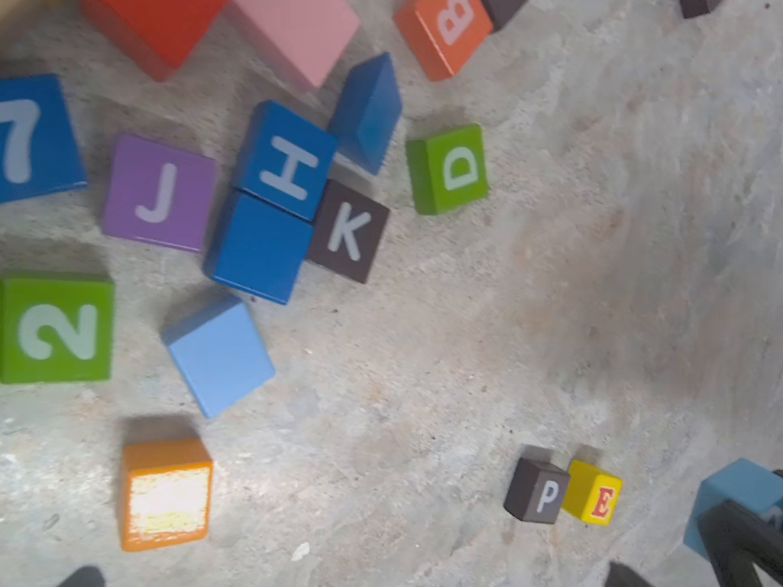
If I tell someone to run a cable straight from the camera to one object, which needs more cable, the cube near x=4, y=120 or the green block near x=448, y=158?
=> The green block
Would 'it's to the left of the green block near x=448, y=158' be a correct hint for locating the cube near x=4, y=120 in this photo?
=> Yes
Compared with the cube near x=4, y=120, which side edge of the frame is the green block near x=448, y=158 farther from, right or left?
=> Left
